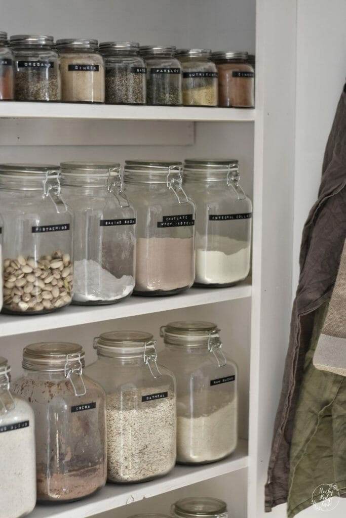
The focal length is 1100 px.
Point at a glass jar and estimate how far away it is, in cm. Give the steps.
Pixel: (64, 421)
Edge pixels: (51, 342), (78, 499)
Span in the image = sqrt((78 - 51)^2 + (499 - 342)^2) = 159 px
Physical span ≈ 25.9 cm
Distance = focal length * physical span / span in the image = 1100 * 25.9 / 159 = 179.2 cm
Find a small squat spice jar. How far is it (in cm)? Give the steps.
Pixel: (36, 68)
Edge pixels: (28, 35), (43, 100)
Span in the image = sqrt((43 - 28)^2 + (100 - 35)^2) = 67 px
Physical span ≈ 10.4 cm
Distance = focal length * physical span / span in the image = 1100 * 10.4 / 67 = 170.7 cm
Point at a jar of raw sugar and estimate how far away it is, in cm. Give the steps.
Pixel: (201, 391)
Edge pixels: (191, 322), (213, 461)
Span in the image = sqrt((213 - 191)^2 + (461 - 322)^2) = 141 px
Physical span ≈ 25.4 cm
Distance = focal length * physical span / span in the image = 1100 * 25.4 / 141 = 198.2 cm
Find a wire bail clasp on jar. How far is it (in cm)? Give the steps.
Pixel: (74, 373)
Edge pixels: (70, 353), (80, 395)
Span in the image = sqrt((80 - 70)^2 + (395 - 353)^2) = 43 px
Physical span ≈ 7.0 cm
Distance = focal length * physical span / span in the image = 1100 * 7.0 / 43 = 179.1 cm
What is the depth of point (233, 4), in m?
2.099
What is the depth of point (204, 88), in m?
1.889
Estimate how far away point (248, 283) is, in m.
2.033
